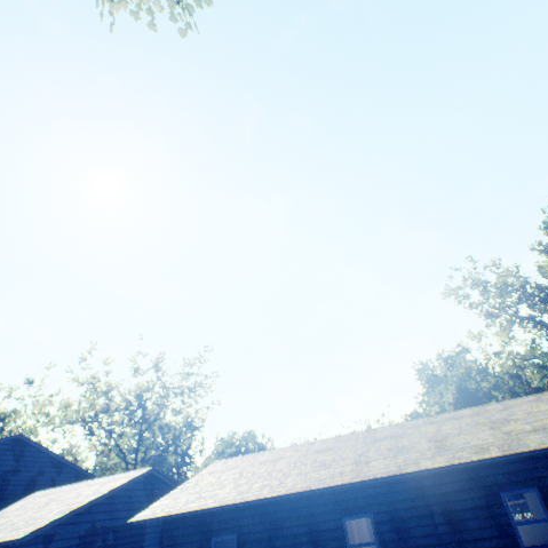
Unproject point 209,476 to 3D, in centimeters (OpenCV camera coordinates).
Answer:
(-290, 937, 1709)

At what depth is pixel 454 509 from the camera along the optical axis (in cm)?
1109

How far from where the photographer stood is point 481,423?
13588 mm

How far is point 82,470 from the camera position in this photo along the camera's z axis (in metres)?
26.4

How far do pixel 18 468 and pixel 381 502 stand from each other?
22.6m

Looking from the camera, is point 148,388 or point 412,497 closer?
point 412,497

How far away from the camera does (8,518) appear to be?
15.8m

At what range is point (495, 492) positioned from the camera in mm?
10874

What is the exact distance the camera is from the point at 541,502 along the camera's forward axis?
1034 cm

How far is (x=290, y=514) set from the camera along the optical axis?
12.9 m

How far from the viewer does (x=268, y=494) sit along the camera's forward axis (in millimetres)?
12349

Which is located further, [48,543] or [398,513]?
[48,543]

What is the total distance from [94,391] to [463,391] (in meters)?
65.5

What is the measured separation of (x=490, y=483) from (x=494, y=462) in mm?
621

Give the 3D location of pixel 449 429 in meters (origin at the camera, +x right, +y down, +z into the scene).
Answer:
(6.86, 6.09, 14.00)

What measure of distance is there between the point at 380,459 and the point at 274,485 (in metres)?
3.91

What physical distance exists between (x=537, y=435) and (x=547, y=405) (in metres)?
3.59

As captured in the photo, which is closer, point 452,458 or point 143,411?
point 452,458

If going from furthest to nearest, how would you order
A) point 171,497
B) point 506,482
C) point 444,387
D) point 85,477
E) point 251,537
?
point 444,387 > point 85,477 > point 171,497 > point 251,537 > point 506,482

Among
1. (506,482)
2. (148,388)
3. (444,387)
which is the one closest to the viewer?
(506,482)

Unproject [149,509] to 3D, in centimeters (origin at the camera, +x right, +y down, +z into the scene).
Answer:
(-479, 918, 1449)

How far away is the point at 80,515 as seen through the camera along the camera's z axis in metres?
15.1

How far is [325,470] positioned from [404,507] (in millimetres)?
2832
